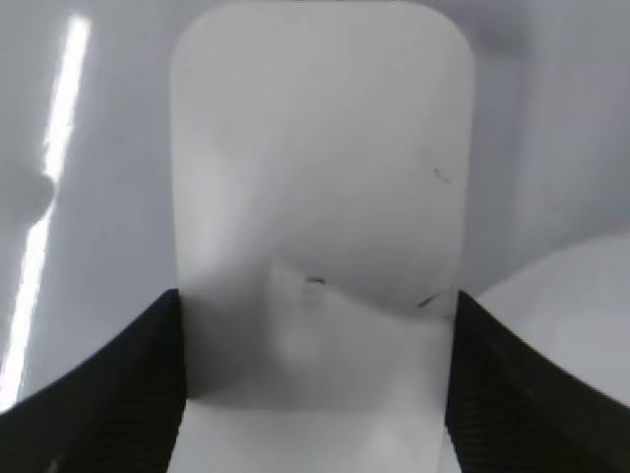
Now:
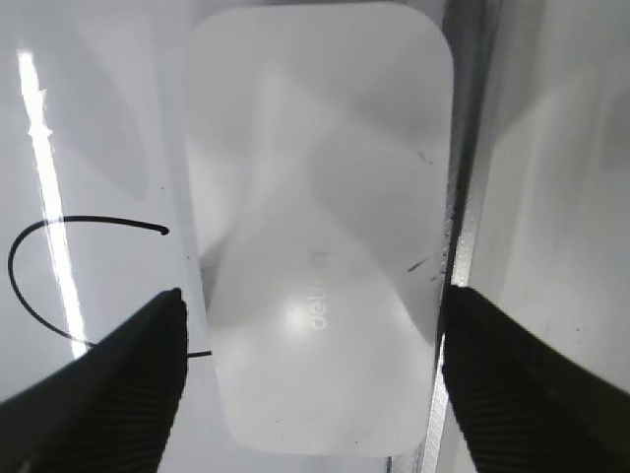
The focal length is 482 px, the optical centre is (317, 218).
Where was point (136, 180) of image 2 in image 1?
out of view
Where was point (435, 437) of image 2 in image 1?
out of view
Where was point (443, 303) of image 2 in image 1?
on the gripper
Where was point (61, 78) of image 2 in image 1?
out of view
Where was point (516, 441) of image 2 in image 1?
on the gripper
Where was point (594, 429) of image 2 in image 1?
on the gripper
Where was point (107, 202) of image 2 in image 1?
out of view
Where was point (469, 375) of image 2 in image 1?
on the gripper
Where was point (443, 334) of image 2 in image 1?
on the gripper
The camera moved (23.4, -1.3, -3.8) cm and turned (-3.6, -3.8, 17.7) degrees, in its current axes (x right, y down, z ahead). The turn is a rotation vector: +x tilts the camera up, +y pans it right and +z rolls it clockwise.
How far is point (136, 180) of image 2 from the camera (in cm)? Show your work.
In image 1: out of view, so can't triangulate
Depth ~ 14.6 cm
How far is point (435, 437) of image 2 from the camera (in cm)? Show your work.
In image 1: out of view, so can't triangulate
Depth ~ 18.8 cm
